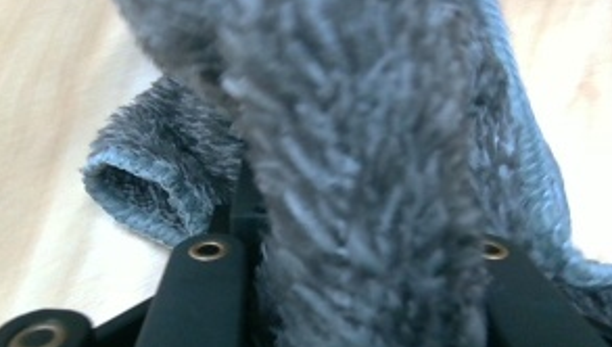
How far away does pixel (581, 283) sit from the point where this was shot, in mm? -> approximately 93 mm
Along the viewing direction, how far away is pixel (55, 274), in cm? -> approximately 11.1 cm
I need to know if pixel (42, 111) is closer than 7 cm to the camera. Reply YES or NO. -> NO
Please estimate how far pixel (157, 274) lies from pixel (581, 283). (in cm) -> approximately 9.2 cm
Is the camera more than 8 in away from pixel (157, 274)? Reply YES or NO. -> NO
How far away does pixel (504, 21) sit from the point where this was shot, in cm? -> approximately 13.3 cm
